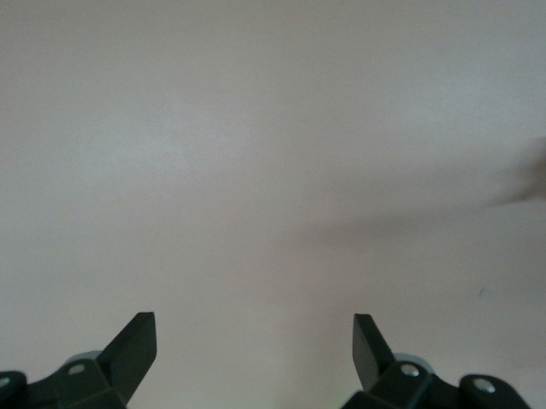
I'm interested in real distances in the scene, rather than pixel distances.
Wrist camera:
Prompt: Give me the direct distance from the point at (18, 396) to the point at (67, 367).
Response: 1.4 centimeters

Prompt: what's the real distance the point at (15, 106) to the point at (324, 239)
A) 24.6 centimeters
B) 62.1 centimeters
C) 15.5 centimeters
D) 39.1 centimeters
Response: B

Prompt: From this vantage point, how far off is the point at (272, 275)?
A) 91.6 centimeters
B) 65.3 centimeters
C) 46.5 centimeters
Response: B

Prompt: What distance is the point at (67, 367) from the camera at?
A) 23.1 centimeters
B) 10.9 centimeters
Response: B

